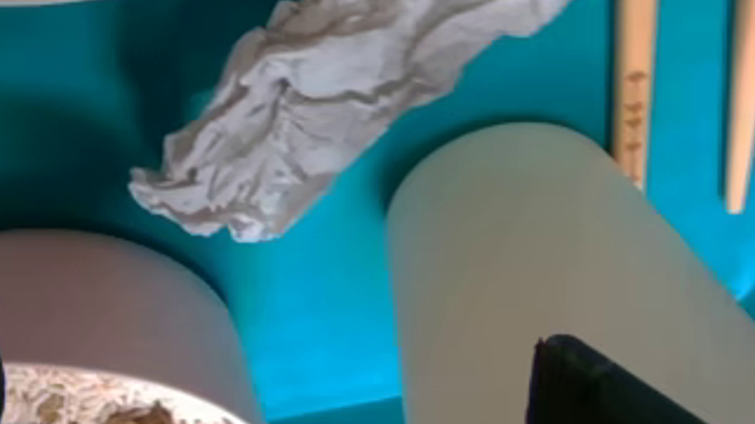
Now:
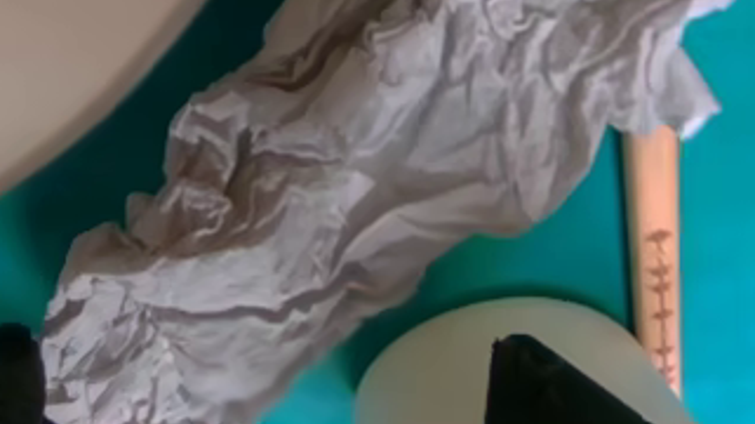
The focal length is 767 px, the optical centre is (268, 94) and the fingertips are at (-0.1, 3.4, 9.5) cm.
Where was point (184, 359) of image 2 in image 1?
[302, 136]
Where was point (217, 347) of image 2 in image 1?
[329, 124]
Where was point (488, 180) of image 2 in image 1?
out of view
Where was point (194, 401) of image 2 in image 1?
[298, 173]
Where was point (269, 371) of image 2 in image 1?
[357, 146]
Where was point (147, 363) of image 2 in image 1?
[266, 146]
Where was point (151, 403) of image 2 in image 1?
[254, 183]
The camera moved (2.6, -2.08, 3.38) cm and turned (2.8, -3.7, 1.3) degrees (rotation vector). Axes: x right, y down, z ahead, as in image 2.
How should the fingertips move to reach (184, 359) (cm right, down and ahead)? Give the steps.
Match in image 1: (302, 136)
Lens distortion: small
Without the rotation = (302, 136) rotated by (-2.8, 3.7, -1.3) degrees = (353, 173)
Disparity in y = 173 − 359 = -186 px
Pixels from centre = 173 − 94 = 79 px
Depth = (focal length × move down − pixels from centre × move ahead) ÷ disparity = (767 × (-2.08) − 79 × 3.38) ÷ (-186) = (-1595.36 − 267.02) ÷ (-186) = -1862.38 ÷ (-186) = 10.0 cm
Right of the camera = (x − centre x) × depth ÷ focal length = (184 − 268) × 10.0 ÷ 767 = -1.1 cm
Down from the camera = (y − centre y) × depth ÷ focal length = (359 − 94) × 10.0 ÷ 767 = 3.5 cm
From the fingertips = (right, down, depth) − fingertips = (-1.1, 3.5, 10.0) − (-0.1, 3.4, 9.5) = (-1.0, 0.1, 0.5) cm
Is that point where the fingertips would close? yes
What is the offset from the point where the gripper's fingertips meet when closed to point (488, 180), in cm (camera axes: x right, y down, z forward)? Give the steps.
Match in image 1: out of view, so can't triangulate
Estimated depth ≈ 9.8 cm
Right of the camera = (x − centre x) × depth ÷ focal length = (488 − 268) × 9.8 ÷ 767 = 2.8 cm
Down from the camera = (y − centre y) × depth ÷ focal length = (180 − 94) × 9.8 ÷ 767 = 1.1 cm
From the fingertips = (right, down, depth) − fingertips = (2.8, 1.1, 9.8) − (-0.1, 3.4, 9.5) = (2.9, -2.3, 0.3) cm
Is that point where the fingertips would close? no
